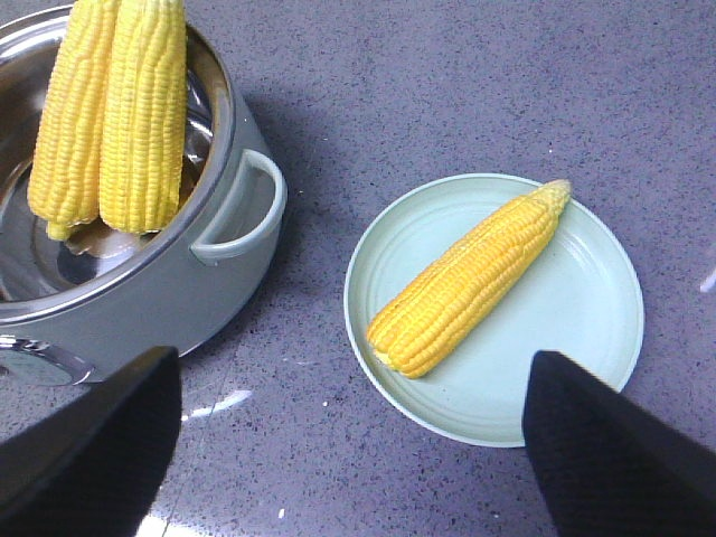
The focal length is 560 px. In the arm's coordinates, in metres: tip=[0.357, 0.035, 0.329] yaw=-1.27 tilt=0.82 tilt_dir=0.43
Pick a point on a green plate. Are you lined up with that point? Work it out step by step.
Green plate: pixel (575, 304)
Where the gripper would land, going straight down: (403, 476)
Error right in the image ~ 0.121 m
Error up in the image ~ 0.110 m
Image right, in the arm's axes = (cos(yaw), sin(yaw)) = (cos(-1.27), sin(-1.27)) = (0.296, -0.955)
Image up, in the arm's axes = (-sin(yaw), cos(yaw)) = (0.955, 0.296)
Move = error right * image right + error up * image up = 0.121 * (0.296, -0.955) + 0.110 * (0.955, 0.296) = (0.141, -0.083) m
Target = tip + move = (0.357, 0.035) + (0.141, -0.083) = (0.498, -0.048) m
Length of the move = sqrt(0.141**2 + (-0.083)**2) = 0.164 m
Lined up (within 0.02 m)? 0.164 >= 0.02, so no
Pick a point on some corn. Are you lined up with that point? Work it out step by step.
Corn: pixel (426, 321)
Where the gripper would land, going straight down: (403, 476)
Error right in the image ~ 0.018 m
Error up in the image ~ 0.086 m
Image right, in the arm's axes = (cos(yaw), sin(yaw)) = (cos(-1.27), sin(-1.27)) = (0.296, -0.955)
Image up, in the arm's axes = (-sin(yaw), cos(yaw)) = (0.955, 0.296)
Move = error right * image right + error up * image up = 0.018 * (0.296, -0.955) + 0.086 * (0.955, 0.296) = (0.087, 0.008) m
Target = tip + move = (0.357, 0.035) + (0.087, 0.008) = (0.444, 0.043) m
Length of the move = sqrt(0.087**2 + 0.008**2) = 0.087 m
Lined up (within 0.02 m)? 0.087 >= 0.02, so no
